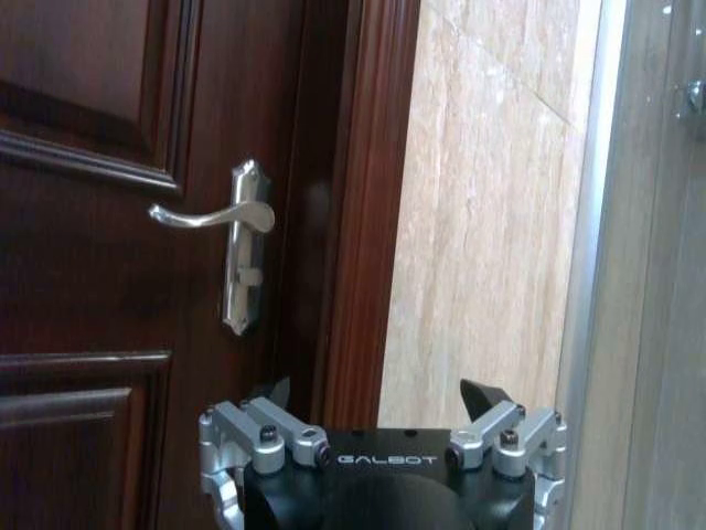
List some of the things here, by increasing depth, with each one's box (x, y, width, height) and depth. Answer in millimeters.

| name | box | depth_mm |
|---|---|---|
| brown wooden door | [0, 0, 307, 529] | 345 |
| silver door handle | [148, 160, 128, 176] | 369 |

